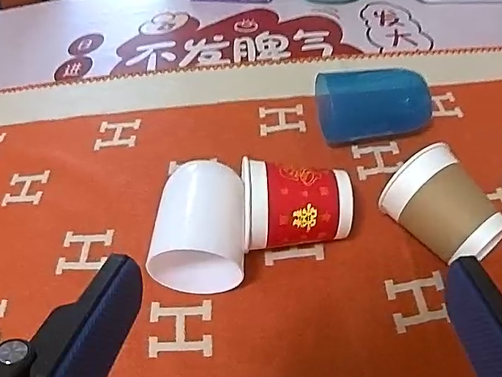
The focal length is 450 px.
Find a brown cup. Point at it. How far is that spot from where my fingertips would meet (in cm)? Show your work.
Where the fingertips would meet: pixel (294, 249), depth ≈ 13.1 cm
Brown cup: pixel (443, 214), depth ≈ 30.4 cm
Ahead = object depth - fingertip depth = 30.4 - 13.1 = 17.3 cm
Right of the fingertips ≈ 10.5 cm
Down from the fingertips ≈ 2.3 cm
Distance = √(ahead² + right² + down²) = √(17.3² + 10.5² + 2.3²) = 20.4 cm
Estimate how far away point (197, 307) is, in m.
0.303
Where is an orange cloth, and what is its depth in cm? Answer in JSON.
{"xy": [234, 376], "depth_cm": 26.4}
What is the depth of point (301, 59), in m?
0.553
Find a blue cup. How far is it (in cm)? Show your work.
Location: (373, 104)
Opposite edges: (369, 69), (378, 140)
Apparent span = √((378 - 369)² + (140 - 69)²) = 72 px
True span ≈ 6.8 cm
Depth = focal length · true span / apparent span = 450 · 6.8 / 72 = 42.5 cm
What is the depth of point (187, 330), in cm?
28.9
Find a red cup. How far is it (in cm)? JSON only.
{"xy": [300, 214], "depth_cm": 30.9}
